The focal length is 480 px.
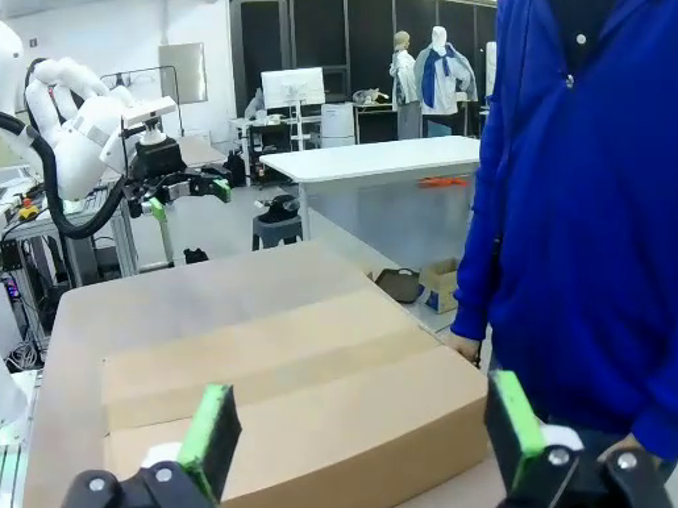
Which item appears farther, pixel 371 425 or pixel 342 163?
pixel 342 163

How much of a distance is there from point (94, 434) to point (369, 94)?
5.847 metres

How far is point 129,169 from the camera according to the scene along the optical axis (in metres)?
0.645

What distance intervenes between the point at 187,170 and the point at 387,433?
46.5 centimetres

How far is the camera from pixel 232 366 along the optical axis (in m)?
0.473

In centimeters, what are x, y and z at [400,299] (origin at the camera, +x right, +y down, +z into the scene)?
(31.5, 23.1, 240.3)

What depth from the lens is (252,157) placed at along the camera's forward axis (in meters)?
4.402

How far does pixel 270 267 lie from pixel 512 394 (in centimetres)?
85.4

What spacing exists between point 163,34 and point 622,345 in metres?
5.712

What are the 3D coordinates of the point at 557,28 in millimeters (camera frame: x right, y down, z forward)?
(232, -240, 429)

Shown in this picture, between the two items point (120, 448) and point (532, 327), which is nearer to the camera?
point (120, 448)

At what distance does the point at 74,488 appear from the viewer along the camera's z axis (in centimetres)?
8.8

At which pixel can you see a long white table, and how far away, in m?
(366,162), 1.885 m

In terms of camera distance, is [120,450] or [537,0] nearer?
[120,450]

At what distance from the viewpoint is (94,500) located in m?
0.086

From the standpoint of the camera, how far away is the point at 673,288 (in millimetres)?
393

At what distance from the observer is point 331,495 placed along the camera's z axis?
35.3 cm

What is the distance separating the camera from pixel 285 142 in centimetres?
467.4
